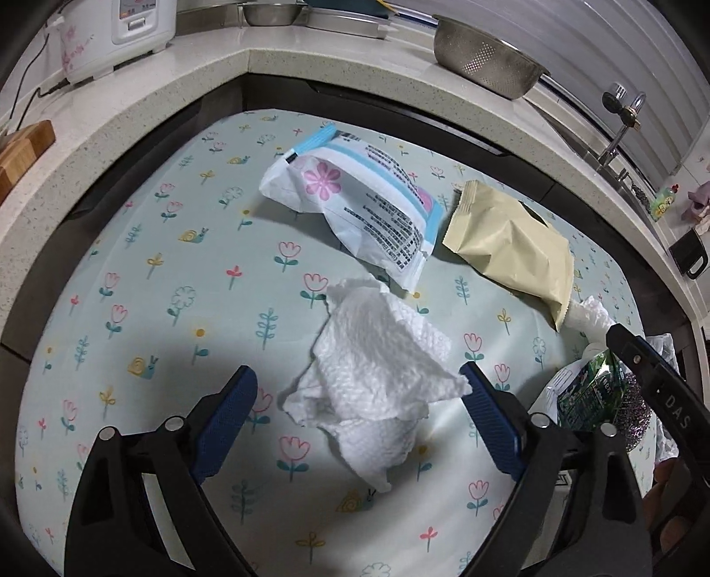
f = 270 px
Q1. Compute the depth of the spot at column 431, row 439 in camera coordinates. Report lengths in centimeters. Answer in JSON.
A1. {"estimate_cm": 12.9}

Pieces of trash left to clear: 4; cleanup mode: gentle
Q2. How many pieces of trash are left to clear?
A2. 4 pieces

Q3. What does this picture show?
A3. A gripper with dark blue pads is reaching toward a crumpled white paper towel, with a white and blue packet and a beige packet lying nearby in a kitchen.

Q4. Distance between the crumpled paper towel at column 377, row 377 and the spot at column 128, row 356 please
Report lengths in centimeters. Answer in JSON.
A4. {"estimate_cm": 14.2}

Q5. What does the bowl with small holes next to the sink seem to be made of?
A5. Shiny metal, likely stainless steel

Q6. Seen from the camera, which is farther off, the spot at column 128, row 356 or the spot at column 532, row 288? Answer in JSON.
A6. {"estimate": "spot at column 532, row 288"}

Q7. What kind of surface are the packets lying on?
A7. They are lying on a pale blue-green covering printed with flowers and snails.

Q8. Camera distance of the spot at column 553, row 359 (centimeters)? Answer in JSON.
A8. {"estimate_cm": 17.2}

